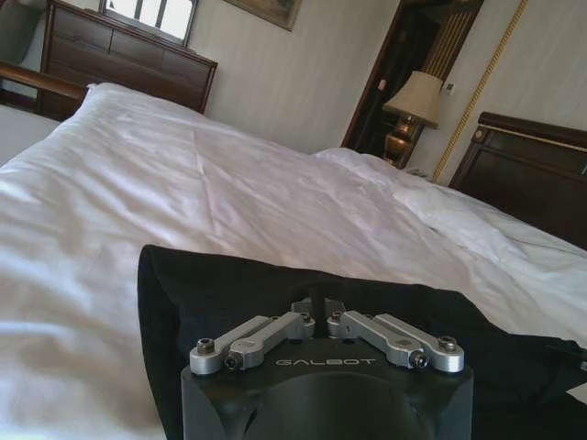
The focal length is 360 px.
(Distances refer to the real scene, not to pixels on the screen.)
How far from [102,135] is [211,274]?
63.6 centimetres

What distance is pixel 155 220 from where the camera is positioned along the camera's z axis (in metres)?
0.494

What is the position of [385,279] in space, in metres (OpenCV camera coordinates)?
(0.162, 0.097, 0.653)

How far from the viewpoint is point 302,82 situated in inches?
141.19

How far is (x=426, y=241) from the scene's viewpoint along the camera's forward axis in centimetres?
97.2

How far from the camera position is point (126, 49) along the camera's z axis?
2615mm

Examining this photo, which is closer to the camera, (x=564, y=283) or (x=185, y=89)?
(x=564, y=283)

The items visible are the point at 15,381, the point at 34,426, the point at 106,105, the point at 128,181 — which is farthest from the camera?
the point at 106,105

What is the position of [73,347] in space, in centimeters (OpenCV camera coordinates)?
(-15.9, 8.8, 25.8)

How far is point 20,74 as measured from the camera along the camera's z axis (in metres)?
1.332

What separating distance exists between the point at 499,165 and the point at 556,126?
0.357 metres

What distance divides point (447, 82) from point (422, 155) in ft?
1.885

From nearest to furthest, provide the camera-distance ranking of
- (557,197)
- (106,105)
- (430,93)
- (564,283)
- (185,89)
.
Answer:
(564,283), (106,105), (557,197), (430,93), (185,89)

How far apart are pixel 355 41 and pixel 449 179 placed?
6.268 ft

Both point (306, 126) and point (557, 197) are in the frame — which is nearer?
point (557, 197)

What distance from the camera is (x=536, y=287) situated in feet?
2.799

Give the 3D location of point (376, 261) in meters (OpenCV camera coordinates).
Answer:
(0.161, 0.072, 0.722)

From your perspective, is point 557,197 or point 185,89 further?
point 185,89

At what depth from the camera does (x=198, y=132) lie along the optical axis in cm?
113.2

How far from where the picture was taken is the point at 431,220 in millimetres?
1207

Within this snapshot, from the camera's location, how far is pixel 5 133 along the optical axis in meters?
1.057

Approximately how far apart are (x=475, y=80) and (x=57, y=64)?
292.2 cm

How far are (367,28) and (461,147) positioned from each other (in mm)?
1824
